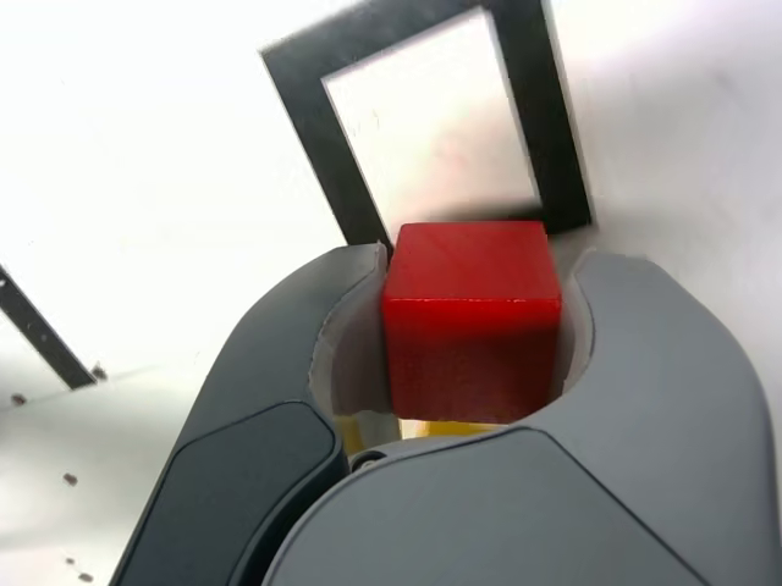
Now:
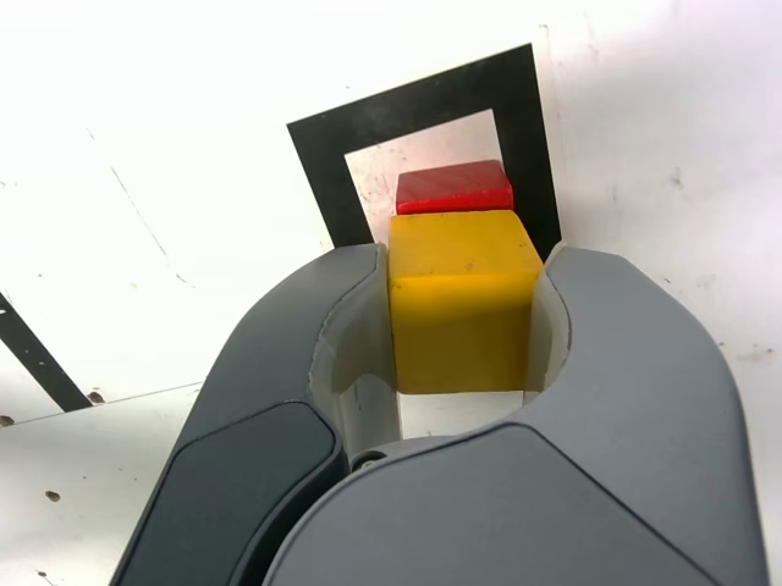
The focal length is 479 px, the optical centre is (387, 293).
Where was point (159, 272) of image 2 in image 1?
[146, 233]
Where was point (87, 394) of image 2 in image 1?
[90, 370]
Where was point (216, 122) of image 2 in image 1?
[187, 56]
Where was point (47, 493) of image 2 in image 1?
[65, 477]
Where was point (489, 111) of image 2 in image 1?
[484, 13]
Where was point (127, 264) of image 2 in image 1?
[114, 225]
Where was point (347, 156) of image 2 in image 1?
[328, 84]
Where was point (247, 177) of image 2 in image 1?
[224, 117]
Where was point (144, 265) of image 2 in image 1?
[130, 225]
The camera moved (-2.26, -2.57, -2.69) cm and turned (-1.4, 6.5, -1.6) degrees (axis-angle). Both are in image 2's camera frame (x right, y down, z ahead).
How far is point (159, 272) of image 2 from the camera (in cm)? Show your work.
Match in image 1: (146, 233)
Lens distortion: small
Corrected for the turn = (146, 233) rotated by (1.4, -6.5, 1.6) degrees = (75, 209)
Shift in x = 75 - 159 = -84 px
Pixels from centre = 75 - 387 = -312 px
Depth = (focal length · move right - pixels from centre · move ahead) / shift = (479 · (-2.26) - (-312) · (-2.69)) / (-84) = (-1082.54 - 839.28) / (-84) = -1921.82 / (-84) = 22.9 cm
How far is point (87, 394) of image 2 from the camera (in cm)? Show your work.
Match in image 1: (90, 370)
Lens distortion: small
Corrected for the turn = (90, 370) rotated by (1.4, -6.5, 1.6) degrees = (8, 354)
Shift in x = 8 - 87 = -79 px
Pixels from centre = 8 - 387 = -379 px
Depth = (focal length · move right - pixels from centre · move ahead) / shift = (479 · (-2.26) - (-379) · (-2.69)) / (-79) = (-1082.54 - 1019.51) / (-79) = -2102.05 / (-79) = 26.6 cm
